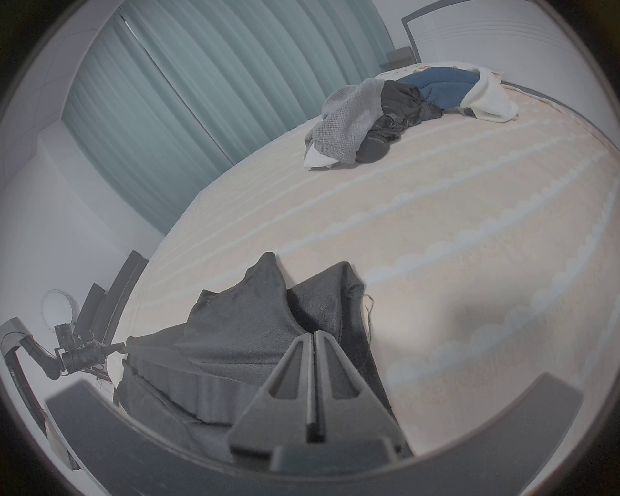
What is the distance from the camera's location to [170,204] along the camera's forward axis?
176.0 centimetres

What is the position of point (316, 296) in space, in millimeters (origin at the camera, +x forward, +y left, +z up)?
(133, -6, -39)

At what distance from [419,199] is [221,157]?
1772 mm

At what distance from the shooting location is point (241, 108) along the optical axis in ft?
3.545

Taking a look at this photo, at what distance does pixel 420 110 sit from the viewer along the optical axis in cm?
26.2

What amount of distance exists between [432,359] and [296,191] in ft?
0.981

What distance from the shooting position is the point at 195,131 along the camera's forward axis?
118.0 centimetres

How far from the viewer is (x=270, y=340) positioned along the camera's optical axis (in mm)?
128

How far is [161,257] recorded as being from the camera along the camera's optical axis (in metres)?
0.623

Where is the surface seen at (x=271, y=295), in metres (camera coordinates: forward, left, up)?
(0.157, 0.037, -0.046)

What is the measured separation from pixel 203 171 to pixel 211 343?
1882mm

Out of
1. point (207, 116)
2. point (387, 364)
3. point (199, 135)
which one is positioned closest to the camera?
point (387, 364)

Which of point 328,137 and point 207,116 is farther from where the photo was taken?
point 207,116

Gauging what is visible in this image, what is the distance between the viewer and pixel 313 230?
0.210 m

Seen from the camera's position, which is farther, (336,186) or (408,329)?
(336,186)

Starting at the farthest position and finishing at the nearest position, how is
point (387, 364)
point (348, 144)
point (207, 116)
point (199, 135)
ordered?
point (199, 135) → point (207, 116) → point (348, 144) → point (387, 364)

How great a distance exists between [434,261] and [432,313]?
0.142ft

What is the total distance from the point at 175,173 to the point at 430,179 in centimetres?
222.7

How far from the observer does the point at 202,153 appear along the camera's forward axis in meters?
1.337

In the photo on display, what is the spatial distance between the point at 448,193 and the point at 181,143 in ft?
6.711

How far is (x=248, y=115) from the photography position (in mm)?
1128

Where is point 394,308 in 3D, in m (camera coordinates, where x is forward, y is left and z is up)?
(0.113, -0.064, -0.045)

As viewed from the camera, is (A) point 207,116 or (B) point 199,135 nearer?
(A) point 207,116
